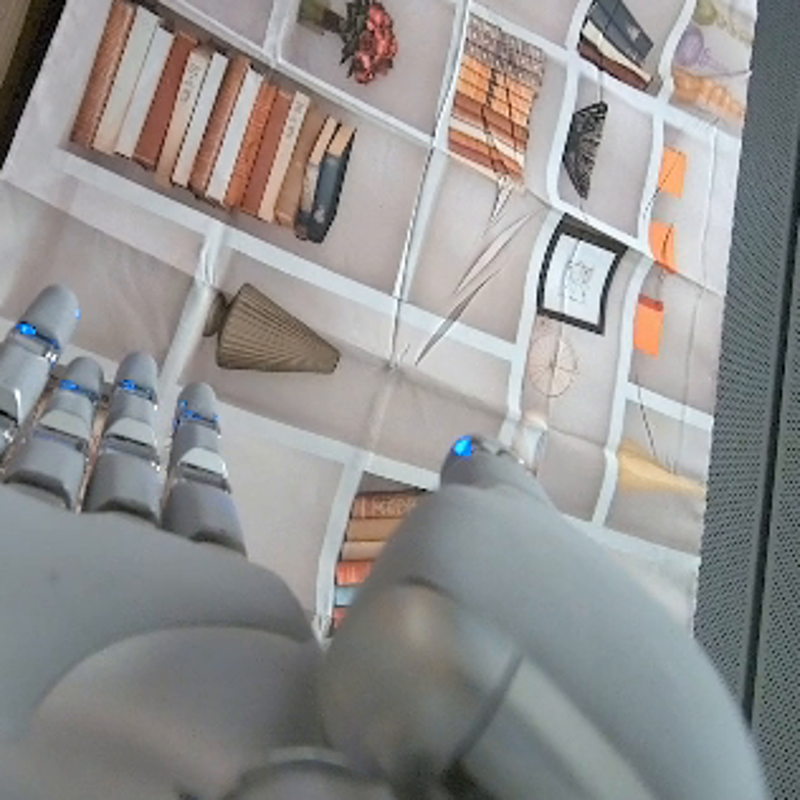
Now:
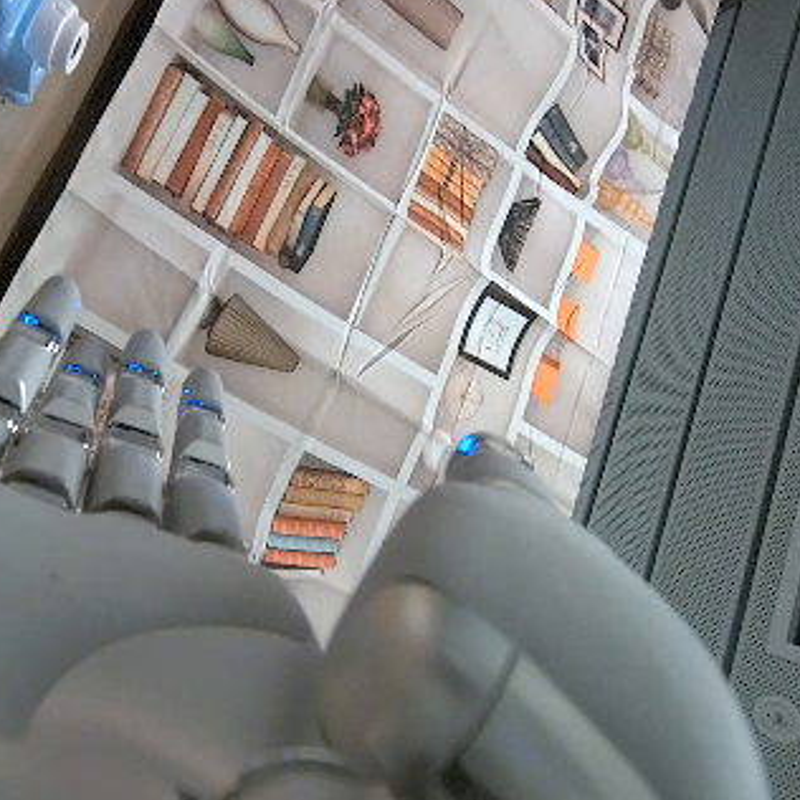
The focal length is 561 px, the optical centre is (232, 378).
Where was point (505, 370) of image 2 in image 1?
[597, 323]
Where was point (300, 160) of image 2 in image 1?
[302, 99]
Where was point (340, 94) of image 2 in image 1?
[340, 10]
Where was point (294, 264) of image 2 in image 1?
[315, 233]
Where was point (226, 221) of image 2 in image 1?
[220, 191]
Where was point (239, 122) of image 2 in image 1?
[217, 61]
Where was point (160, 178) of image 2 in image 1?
[125, 148]
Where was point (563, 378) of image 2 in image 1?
[669, 321]
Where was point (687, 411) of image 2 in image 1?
[777, 336]
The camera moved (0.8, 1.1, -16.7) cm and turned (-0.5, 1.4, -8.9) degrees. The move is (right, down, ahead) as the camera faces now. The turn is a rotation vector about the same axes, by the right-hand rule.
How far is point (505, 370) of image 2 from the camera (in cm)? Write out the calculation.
In image 1: (597, 323)
Lens distortion: small
With the camera's turn undone = (597, 323) rotated by (0.5, -1.4, 8.9) degrees = (582, 374)
Disparity in x = 582 - 505 = 77 px
Pixels from centre = 582 - 232 = 350 px
Depth = (focal length * move right - pixels from centre * move ahead) / disparity = (561 * 0.8 - 350 * (-16.7)) / 77 = (448.8 - (-5845)) / 77 = 6293.8 / 77 = 81.7 cm
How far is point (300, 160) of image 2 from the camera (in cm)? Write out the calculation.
In image 1: (302, 99)
Lens distortion: small, but non-square pixels can throw off triangulation
Depth ≈ 72.6 cm
